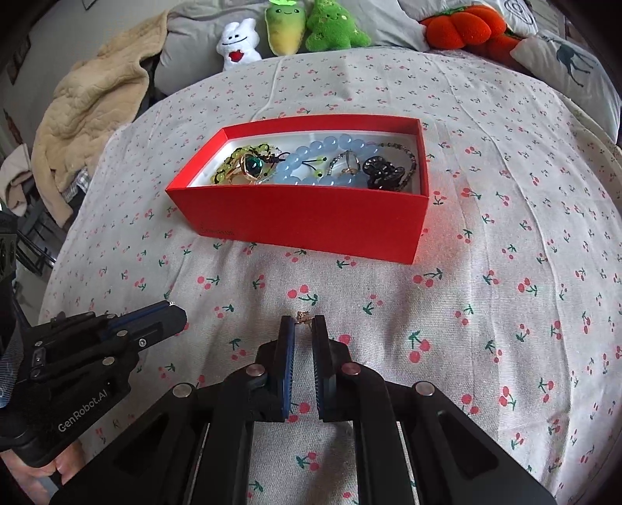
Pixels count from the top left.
distance from camera to the gold earring located at column 303, row 317? (Unit: millimetres) Spell it out.
Answer:
one hundred forty-two millimetres
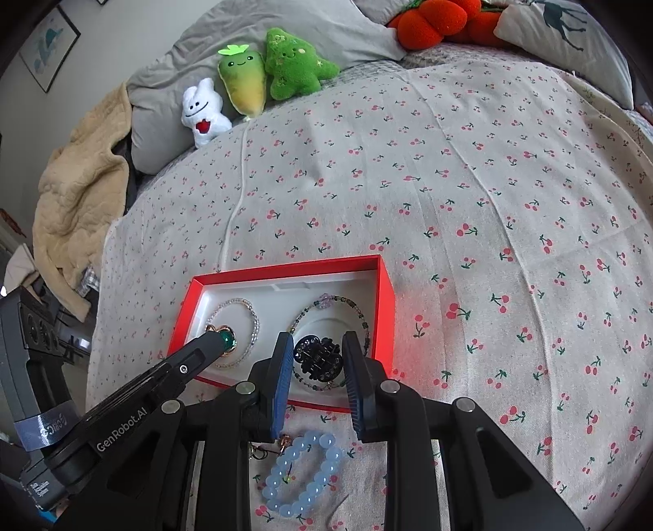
distance from camera to the point at column 395, row 171? (Unit: millimetres) Spell it out.
Answer:
two hundred fifty-five millimetres
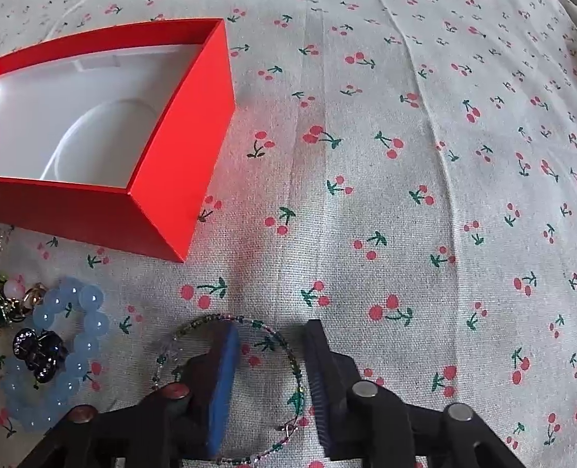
distance from camera to the hair clip located at column 39, row 356? (Unit: millimetres) Spell it out.
Answer:
ninety-seven millimetres
